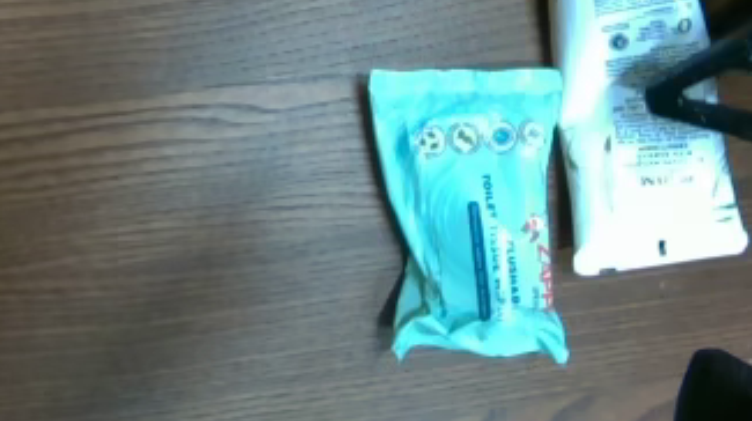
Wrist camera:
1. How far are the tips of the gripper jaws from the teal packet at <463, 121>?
24.6 cm
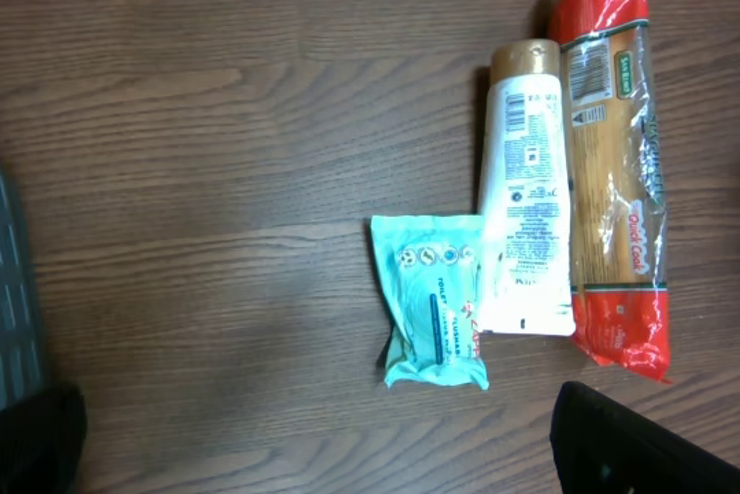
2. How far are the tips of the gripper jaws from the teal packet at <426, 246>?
24.6 cm
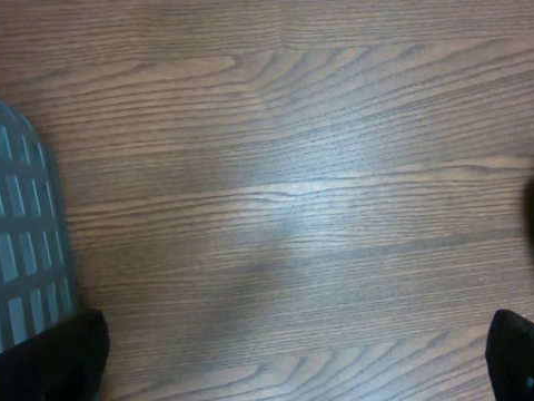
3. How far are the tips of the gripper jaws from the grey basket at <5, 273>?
19.4 cm
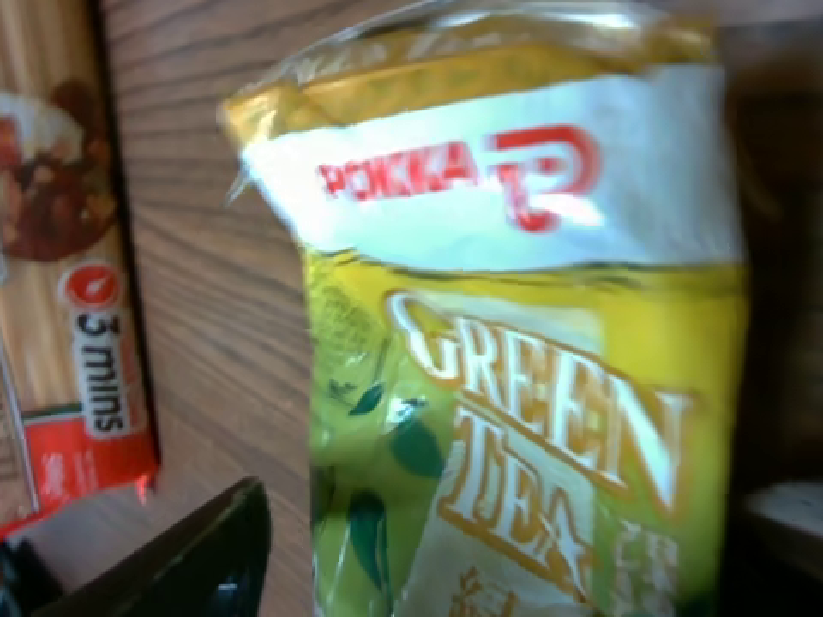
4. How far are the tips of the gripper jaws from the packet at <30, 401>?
18.5 cm
